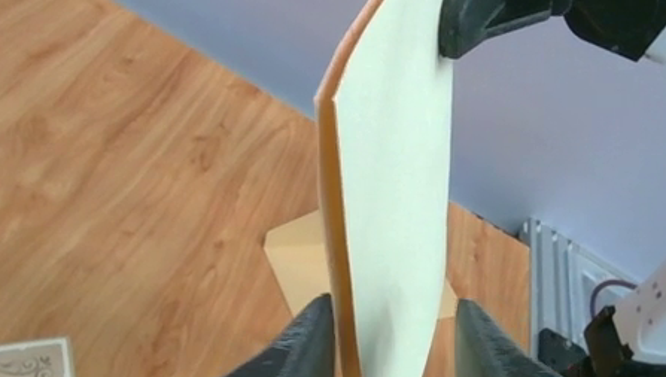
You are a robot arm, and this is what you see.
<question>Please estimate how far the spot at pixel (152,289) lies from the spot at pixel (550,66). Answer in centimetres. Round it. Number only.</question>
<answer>54</answer>
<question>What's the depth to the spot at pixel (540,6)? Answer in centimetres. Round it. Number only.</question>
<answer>23</answer>
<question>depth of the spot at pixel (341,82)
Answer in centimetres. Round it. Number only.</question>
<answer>10</answer>
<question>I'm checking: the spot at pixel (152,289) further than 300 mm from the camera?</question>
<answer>yes</answer>
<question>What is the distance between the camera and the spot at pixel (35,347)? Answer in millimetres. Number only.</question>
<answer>464</answer>
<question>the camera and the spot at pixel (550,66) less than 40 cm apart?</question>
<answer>no</answer>
